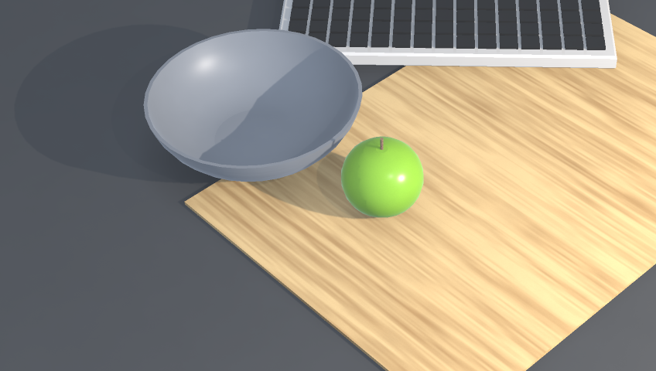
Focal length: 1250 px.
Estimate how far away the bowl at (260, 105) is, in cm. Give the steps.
Real span ~ 17.5 cm
Edges: (144, 105), (360, 105)
Span in the image = 360 - 144 = 216 px
Depth = focal length * real span / span in the image = 1250 * 17.5 / 216 = 101.3 cm
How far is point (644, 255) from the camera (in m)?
0.94
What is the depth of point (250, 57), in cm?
108.5
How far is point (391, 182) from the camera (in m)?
0.94
